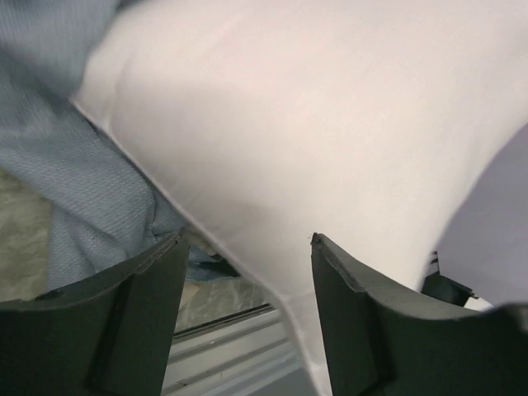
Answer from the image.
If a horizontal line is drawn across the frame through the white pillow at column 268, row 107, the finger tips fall below it.
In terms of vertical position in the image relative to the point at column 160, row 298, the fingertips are further up.
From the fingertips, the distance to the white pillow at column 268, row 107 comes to 4.0in.
